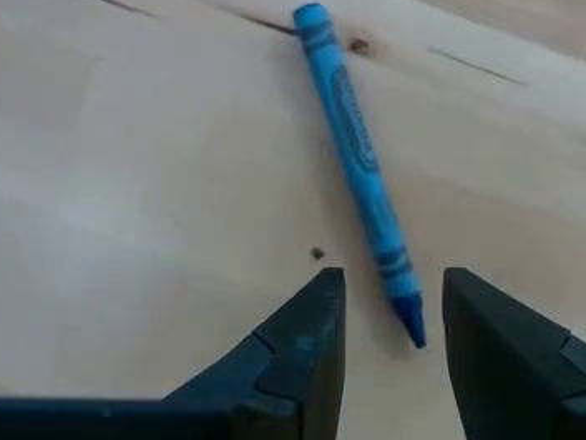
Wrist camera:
Forward gap along the gripper's pointing direction between gripper tips and the blue crayon at pixel (316, 32) (metres)? Leave out the unit. Answer: 0.046
Which way should the end effector shift to line up with the blue crayon at pixel (316, 32), left or right? Answer: left
